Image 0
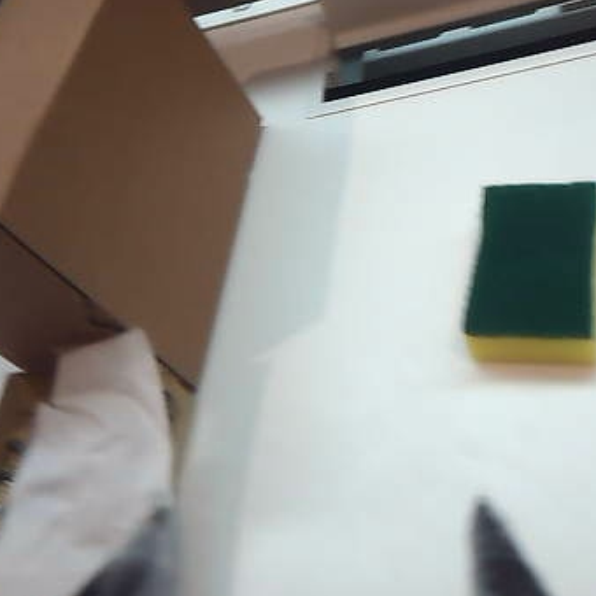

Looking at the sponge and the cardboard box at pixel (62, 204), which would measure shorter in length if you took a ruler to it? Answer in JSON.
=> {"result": "sponge"}
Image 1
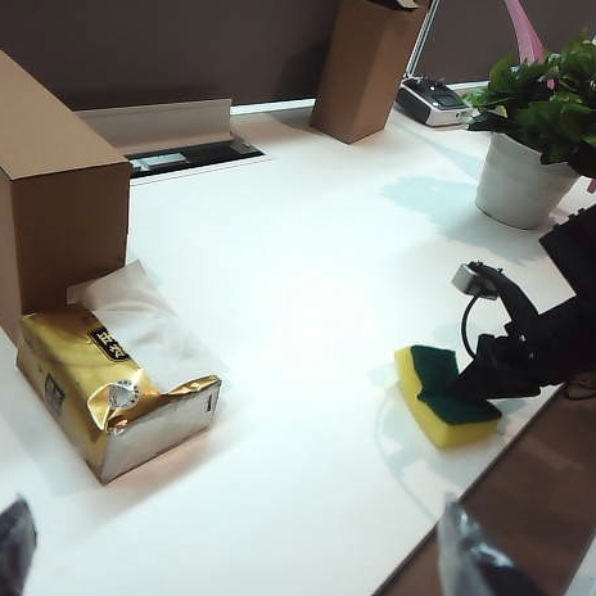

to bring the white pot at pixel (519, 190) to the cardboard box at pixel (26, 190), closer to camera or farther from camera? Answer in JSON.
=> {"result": "closer"}
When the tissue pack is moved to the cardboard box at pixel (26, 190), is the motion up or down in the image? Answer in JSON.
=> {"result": "up"}
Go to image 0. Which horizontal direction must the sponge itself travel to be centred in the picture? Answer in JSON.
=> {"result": "left"}
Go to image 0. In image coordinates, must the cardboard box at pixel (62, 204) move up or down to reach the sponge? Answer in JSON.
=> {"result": "down"}
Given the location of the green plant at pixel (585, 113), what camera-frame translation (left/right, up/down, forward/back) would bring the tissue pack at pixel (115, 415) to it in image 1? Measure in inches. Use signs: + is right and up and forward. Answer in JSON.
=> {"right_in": 20.6, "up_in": 12.9, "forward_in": 15.7}
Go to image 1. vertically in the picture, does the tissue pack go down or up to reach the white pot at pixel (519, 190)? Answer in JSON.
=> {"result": "up"}
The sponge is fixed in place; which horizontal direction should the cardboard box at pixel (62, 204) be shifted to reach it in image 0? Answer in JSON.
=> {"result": "right"}
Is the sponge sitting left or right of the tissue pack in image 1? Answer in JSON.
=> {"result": "right"}
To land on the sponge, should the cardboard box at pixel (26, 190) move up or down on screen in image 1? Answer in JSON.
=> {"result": "down"}
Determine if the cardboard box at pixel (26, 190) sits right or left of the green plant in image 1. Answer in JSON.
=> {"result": "left"}
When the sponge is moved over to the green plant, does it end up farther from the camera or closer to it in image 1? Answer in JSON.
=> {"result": "farther"}
